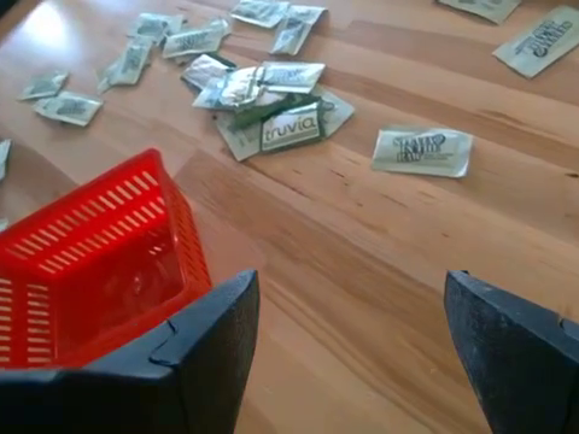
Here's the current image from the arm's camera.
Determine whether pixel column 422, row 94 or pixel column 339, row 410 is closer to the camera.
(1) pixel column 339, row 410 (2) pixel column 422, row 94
1
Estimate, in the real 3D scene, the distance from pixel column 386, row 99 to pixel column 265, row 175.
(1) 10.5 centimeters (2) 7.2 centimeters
1
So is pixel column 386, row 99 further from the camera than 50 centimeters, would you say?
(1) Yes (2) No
2
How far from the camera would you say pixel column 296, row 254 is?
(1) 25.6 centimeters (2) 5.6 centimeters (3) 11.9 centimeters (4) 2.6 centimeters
1
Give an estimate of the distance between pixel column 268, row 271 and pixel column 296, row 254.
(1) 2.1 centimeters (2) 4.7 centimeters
1
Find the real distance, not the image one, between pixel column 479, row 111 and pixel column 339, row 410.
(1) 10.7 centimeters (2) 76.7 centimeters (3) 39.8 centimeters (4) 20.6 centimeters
4
